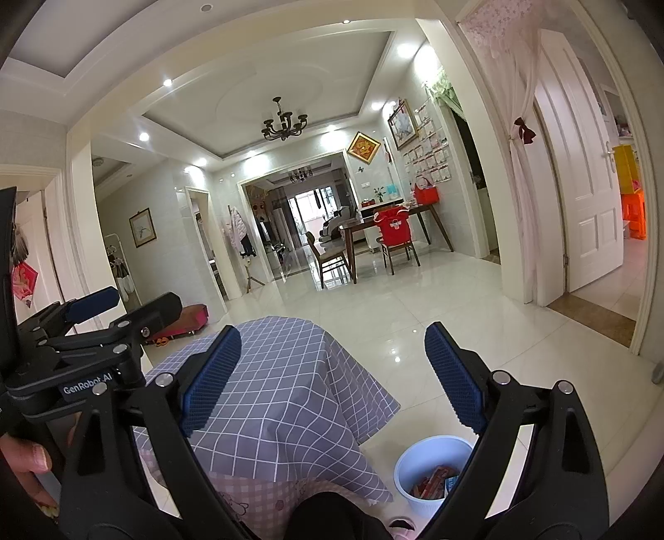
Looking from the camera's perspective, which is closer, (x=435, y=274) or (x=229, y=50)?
(x=229, y=50)

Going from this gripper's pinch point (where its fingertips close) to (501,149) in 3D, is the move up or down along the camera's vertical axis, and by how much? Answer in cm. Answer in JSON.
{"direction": "up", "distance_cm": 68.6}

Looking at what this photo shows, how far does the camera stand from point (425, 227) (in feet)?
12.554

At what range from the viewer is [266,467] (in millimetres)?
286

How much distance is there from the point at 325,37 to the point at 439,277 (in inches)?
105.41

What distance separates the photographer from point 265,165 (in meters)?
4.526

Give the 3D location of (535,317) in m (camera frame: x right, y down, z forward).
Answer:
(1.286, 0.392, 1.212)

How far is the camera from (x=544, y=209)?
114.7 centimetres

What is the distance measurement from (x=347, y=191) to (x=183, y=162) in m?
3.147

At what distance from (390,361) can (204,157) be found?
3.956 meters

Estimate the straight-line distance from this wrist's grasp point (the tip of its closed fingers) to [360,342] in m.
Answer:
1.762

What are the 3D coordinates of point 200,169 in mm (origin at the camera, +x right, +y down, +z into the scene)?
(-2340, -1525, 3898)

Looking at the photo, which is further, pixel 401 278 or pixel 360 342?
pixel 401 278

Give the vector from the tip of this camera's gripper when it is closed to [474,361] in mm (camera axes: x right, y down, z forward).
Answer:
(53, 4, -49)

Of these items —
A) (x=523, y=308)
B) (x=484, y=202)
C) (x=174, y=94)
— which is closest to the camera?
(x=523, y=308)

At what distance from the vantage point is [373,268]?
3.645 meters

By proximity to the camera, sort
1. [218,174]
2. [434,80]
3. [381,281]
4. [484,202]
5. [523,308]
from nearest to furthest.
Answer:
[523,308], [434,80], [484,202], [381,281], [218,174]

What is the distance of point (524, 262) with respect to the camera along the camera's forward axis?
1327mm

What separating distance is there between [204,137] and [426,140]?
3.079 m

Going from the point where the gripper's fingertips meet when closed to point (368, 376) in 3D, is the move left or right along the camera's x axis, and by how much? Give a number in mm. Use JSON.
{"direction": "right", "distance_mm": 100}

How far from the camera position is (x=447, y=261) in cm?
287.8

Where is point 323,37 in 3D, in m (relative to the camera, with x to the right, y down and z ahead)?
(-0.097, -2.054, 1.755)

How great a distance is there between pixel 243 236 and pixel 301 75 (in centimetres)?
292.9

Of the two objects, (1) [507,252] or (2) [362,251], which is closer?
(1) [507,252]

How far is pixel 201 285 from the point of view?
124.79 inches

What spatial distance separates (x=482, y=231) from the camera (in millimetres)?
2502

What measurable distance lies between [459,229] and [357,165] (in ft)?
8.181
